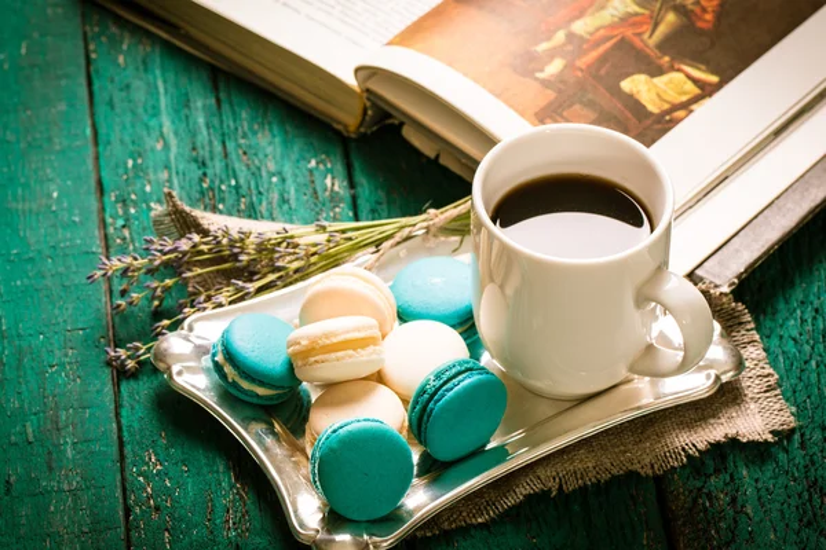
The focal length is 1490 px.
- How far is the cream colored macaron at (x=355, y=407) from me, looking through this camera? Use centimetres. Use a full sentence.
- The range from the camera to the cream colored macaron at (x=355, y=407) is 62.9cm.
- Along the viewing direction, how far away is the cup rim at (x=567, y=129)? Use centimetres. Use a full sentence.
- The z-distance from the camera to the cup rim at (x=567, y=129) is 62.4cm.
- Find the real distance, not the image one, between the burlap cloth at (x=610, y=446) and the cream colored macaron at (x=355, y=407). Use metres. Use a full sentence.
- As the crow flies, the burlap cloth at (x=610, y=446) to the cream colored macaron at (x=355, y=407) is 0.116m.
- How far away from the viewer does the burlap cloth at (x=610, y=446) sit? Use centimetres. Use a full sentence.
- The estimated depth of the burlap cloth at (x=610, y=446) from the camera is 65.4cm.
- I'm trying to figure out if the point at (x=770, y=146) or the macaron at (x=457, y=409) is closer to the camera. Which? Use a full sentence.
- Of the point at (x=770, y=146) and the macaron at (x=457, y=409), nearest the camera position is the macaron at (x=457, y=409).
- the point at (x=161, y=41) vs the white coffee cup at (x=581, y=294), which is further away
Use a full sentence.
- Of the two, the point at (x=161, y=41) and the white coffee cup at (x=581, y=294), the farther is the point at (x=161, y=41).
